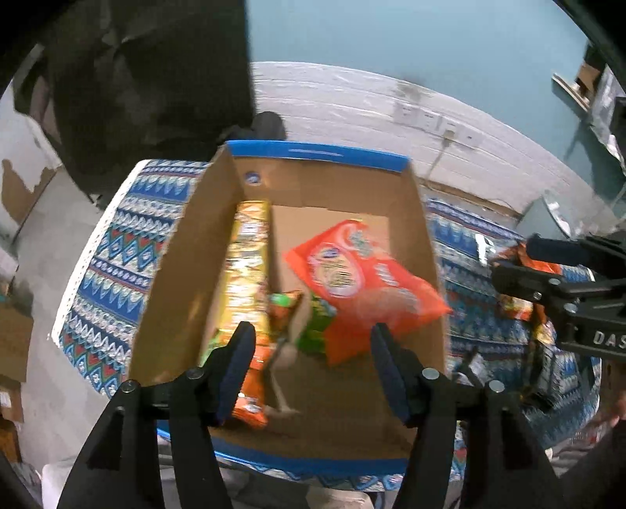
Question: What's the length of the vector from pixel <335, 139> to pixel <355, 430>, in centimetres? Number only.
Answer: 90.6

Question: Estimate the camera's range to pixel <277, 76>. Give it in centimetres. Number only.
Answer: 62.9

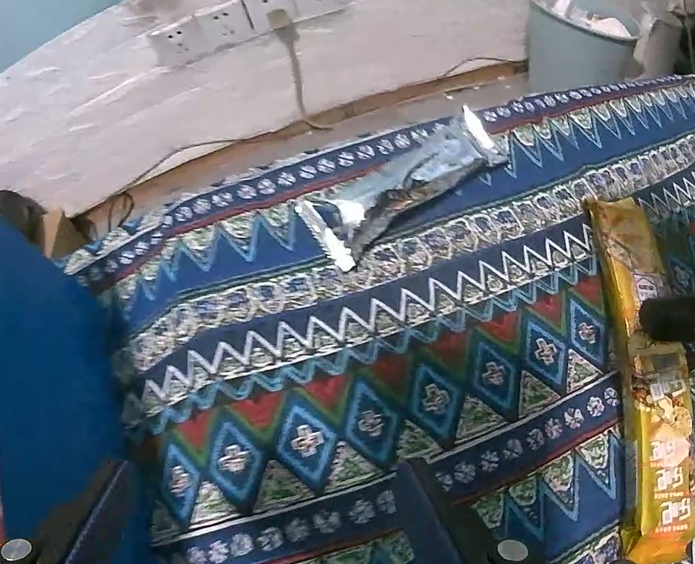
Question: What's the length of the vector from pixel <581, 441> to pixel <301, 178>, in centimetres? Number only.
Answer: 23.2

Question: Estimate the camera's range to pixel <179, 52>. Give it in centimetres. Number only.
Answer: 65.4

